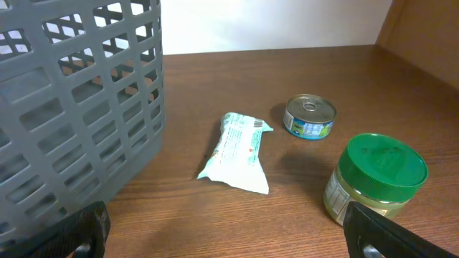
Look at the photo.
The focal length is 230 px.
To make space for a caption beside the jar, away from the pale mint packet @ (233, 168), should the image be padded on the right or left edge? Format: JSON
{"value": "right"}
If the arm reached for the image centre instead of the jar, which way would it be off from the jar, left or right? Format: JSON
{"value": "left"}
